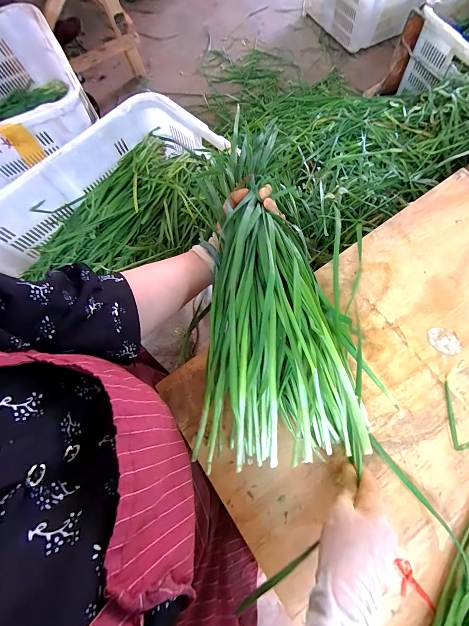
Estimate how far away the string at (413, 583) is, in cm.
29.5
